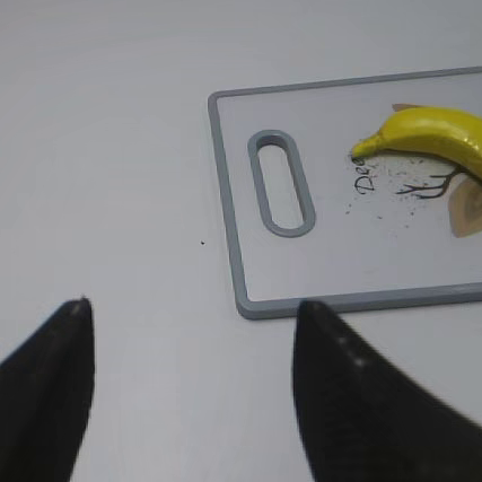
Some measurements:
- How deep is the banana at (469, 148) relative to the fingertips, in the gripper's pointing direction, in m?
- About 0.303 meters.
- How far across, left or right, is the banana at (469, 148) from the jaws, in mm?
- Right by 209 millimeters.
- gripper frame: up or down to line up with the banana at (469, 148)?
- Down.
